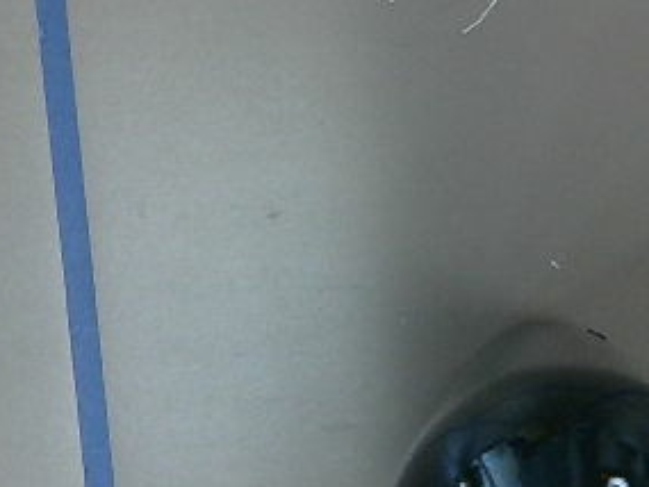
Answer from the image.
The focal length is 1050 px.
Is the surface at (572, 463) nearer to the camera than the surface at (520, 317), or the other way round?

The surface at (572, 463) is in front.

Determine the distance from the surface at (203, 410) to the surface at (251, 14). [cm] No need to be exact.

roughly 13 centimeters

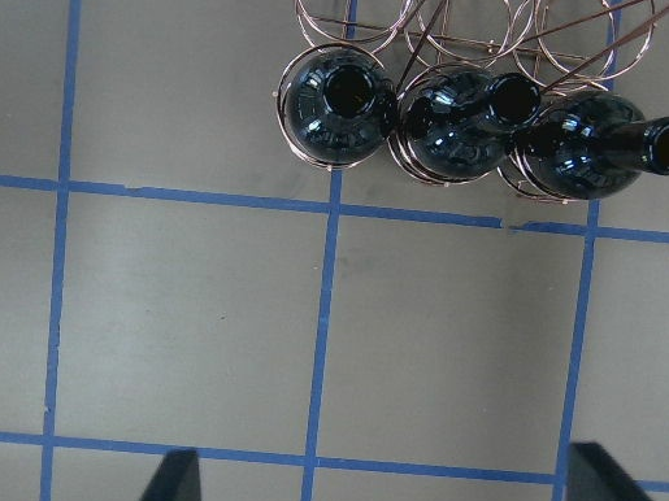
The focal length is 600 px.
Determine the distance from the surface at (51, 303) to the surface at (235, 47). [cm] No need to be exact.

roughly 29 centimeters

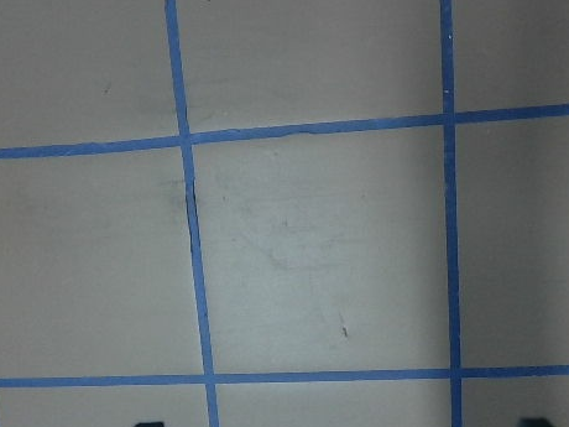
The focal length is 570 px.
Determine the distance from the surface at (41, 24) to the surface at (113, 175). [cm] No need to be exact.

roughly 15 centimeters

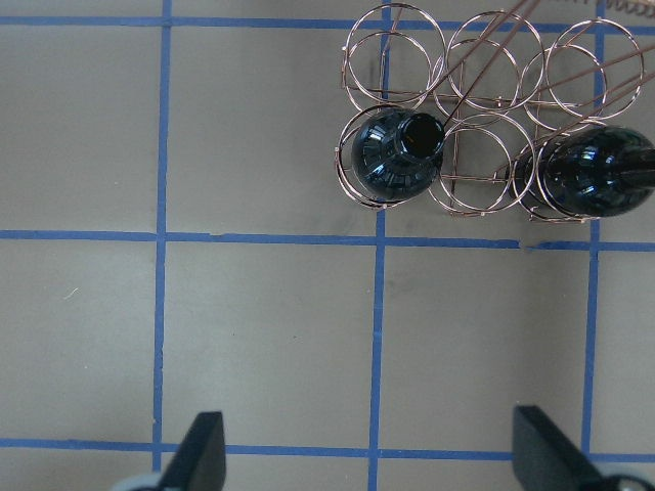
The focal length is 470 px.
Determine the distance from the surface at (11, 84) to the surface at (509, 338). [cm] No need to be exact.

roughly 62 centimeters

